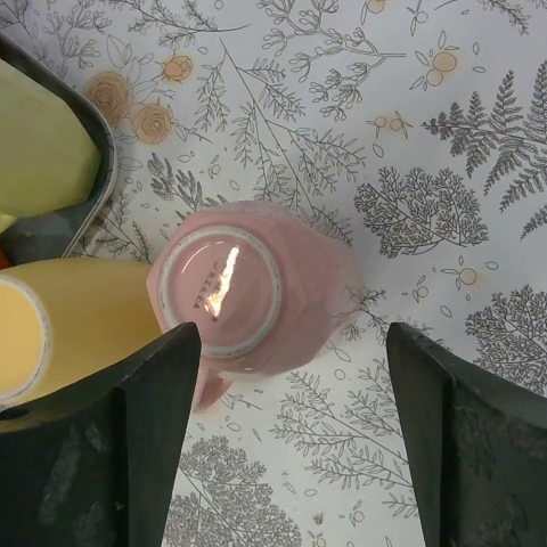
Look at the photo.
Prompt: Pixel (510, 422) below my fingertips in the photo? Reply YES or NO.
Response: YES

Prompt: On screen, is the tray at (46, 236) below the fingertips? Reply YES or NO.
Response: NO

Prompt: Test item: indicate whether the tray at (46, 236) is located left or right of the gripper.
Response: left

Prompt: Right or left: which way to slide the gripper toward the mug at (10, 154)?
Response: left

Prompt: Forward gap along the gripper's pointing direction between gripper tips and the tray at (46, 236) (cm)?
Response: 13.6 cm

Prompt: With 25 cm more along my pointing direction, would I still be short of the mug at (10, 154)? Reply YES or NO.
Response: NO

